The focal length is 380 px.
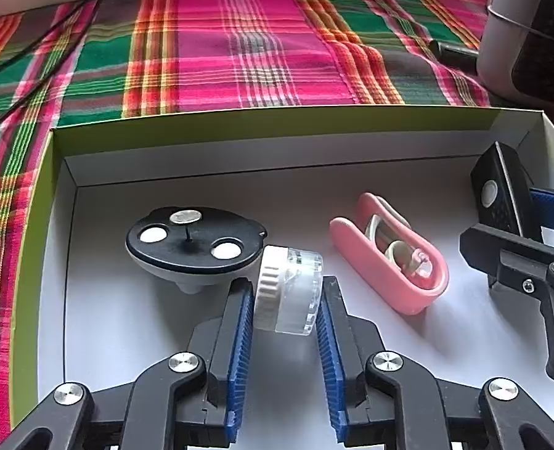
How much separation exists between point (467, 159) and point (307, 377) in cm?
14.0

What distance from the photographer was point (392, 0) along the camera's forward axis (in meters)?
0.30

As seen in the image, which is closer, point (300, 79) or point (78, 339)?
point (78, 339)

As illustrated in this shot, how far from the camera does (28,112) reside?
0.17m

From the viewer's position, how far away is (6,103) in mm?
173

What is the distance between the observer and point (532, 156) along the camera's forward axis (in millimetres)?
179

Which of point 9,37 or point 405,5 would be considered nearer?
point 9,37

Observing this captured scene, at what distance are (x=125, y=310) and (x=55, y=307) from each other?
0.99 inches

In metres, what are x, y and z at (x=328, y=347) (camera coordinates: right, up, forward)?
(0.012, -0.030, 0.089)

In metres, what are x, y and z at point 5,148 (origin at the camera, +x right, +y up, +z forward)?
(-0.140, 0.036, 0.156)

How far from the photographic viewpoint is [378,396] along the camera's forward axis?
75 mm

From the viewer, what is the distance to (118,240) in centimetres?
13.7

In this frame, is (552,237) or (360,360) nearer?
(360,360)

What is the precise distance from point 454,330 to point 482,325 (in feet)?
0.05

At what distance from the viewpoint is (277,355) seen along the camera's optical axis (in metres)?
0.12

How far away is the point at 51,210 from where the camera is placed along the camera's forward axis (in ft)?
0.39

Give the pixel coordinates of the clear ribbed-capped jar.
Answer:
(287, 290)

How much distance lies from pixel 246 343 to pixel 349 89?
0.16 metres
